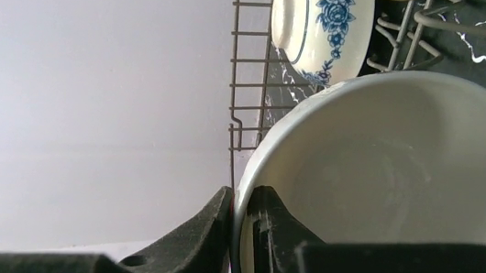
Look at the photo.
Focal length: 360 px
range to the bowl near <322, 18> from gripper tips: 16.1 centimeters.
